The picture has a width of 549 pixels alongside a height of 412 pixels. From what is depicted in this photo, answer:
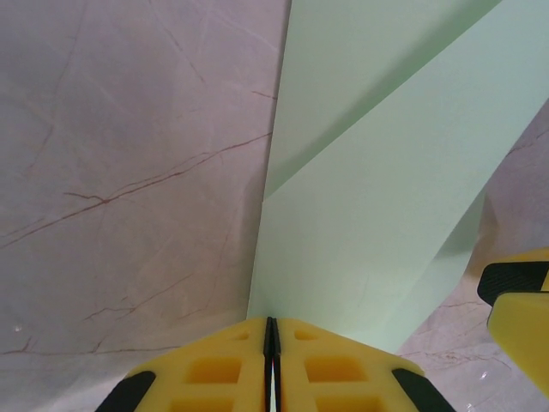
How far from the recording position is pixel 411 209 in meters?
0.112

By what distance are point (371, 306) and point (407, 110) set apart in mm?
66

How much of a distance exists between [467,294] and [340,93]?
11.6cm

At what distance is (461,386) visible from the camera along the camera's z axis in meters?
0.176

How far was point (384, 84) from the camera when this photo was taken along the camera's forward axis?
9.4 cm

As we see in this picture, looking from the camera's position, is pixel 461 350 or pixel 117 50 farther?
pixel 461 350

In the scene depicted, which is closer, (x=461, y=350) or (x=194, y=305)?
(x=194, y=305)

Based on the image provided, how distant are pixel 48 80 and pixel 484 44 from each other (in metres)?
0.121

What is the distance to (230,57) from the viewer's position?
76mm

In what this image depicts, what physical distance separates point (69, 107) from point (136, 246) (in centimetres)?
3.3

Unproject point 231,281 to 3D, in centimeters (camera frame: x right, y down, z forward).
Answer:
(-1.1, 2.1, 9.5)

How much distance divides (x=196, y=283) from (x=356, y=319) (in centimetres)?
5.8

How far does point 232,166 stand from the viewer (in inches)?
3.32

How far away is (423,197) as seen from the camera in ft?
0.370

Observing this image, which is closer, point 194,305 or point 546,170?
point 194,305

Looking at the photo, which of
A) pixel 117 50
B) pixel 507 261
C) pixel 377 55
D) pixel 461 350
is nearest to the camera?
pixel 117 50

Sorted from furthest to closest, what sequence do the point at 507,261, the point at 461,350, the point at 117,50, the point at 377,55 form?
the point at 461,350
the point at 507,261
the point at 377,55
the point at 117,50

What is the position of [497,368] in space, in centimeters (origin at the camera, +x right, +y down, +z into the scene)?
(12.8, 9.1, 18.8)

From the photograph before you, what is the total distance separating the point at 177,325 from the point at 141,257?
0.023 meters

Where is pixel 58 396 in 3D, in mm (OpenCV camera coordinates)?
(-53, 47, 84)

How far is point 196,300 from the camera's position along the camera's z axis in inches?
3.62

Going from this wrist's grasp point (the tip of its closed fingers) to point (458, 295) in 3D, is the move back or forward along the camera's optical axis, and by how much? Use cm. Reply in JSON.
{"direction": "forward", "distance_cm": 5.5}

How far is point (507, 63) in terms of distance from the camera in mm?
111

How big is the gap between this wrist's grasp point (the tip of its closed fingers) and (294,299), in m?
0.013

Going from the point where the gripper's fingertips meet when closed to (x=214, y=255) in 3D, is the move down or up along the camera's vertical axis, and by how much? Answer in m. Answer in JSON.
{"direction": "up", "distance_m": 0.022}

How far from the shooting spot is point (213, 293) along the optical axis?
9.3 cm

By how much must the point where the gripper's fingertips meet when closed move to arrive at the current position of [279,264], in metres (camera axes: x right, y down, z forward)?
(0.002, -0.019, 0.002)
